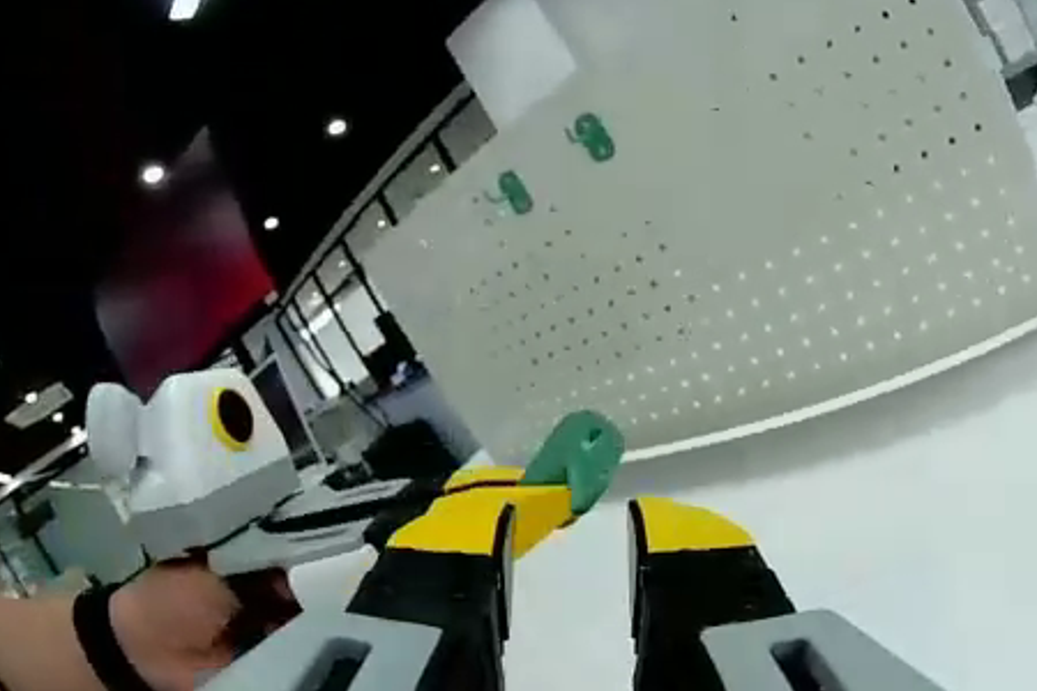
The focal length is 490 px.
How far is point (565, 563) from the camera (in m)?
0.401
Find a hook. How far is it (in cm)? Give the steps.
Pixel: (572, 454)
Opposite edges: (546, 438), (612, 482)
Span in pixels = sqrt((612 - 546)**2 + (482 - 438)**2) = 79 px
Real span ~ 2.7 cm
Depth = focal length * real span / span in pixels = 490 * 2.7 / 79 = 16.7 cm
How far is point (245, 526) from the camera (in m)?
0.136
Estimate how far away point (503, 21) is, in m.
2.736
